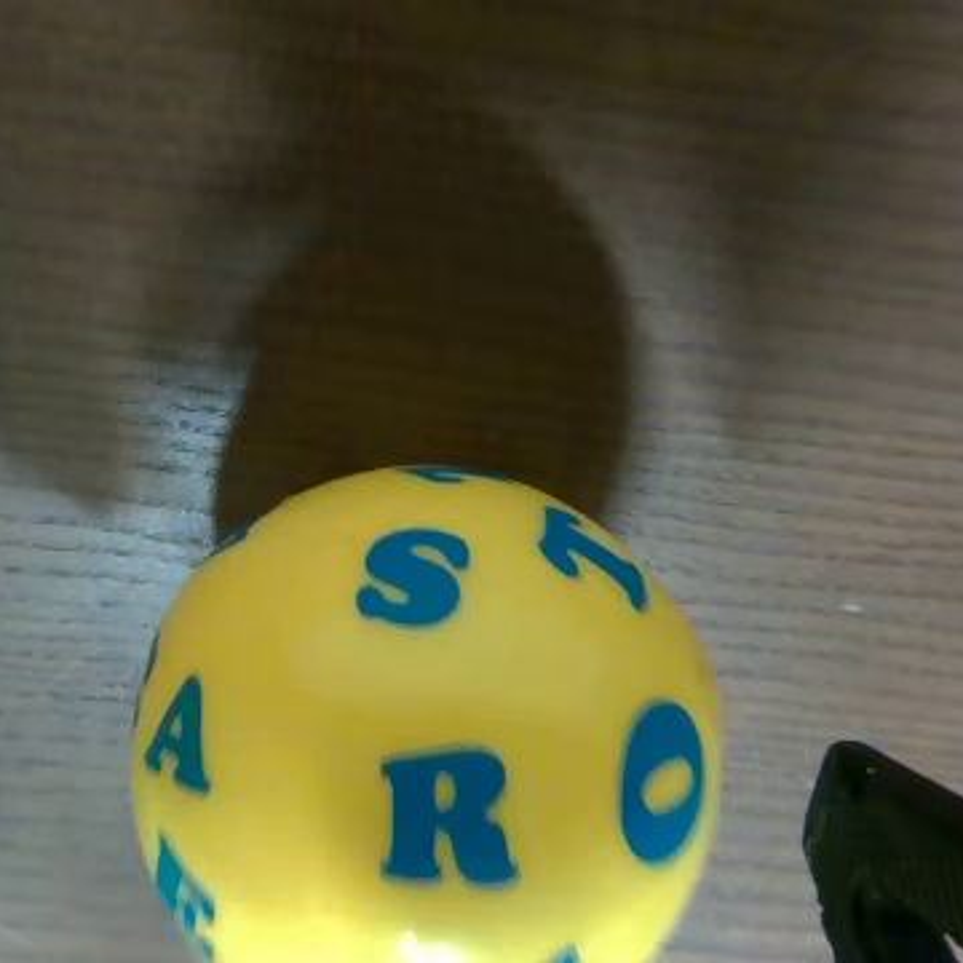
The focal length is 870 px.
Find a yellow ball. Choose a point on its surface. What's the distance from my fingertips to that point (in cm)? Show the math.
Where the fingertips would meet: pixel (371, 791), depth ≈ 9.5 cm
Yellow ball: pixel (423, 744), depth ≈ 7.2 cm
Ahead = object depth - fingertip depth = 7.2 - 9.5 = -2.3 cm
Right of the fingertips ≈ 0.5 cm
Down from the fingertips ≈ -1.2 cm
Total distance = sqrt(ahead^2 + right^2 + down^2) = sqrt((-2.3)^2 + 0.5^2 + (-1.2)^2) = 2.6 cm
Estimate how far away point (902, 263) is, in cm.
11.2
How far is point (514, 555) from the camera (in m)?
0.082
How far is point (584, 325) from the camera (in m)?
0.115
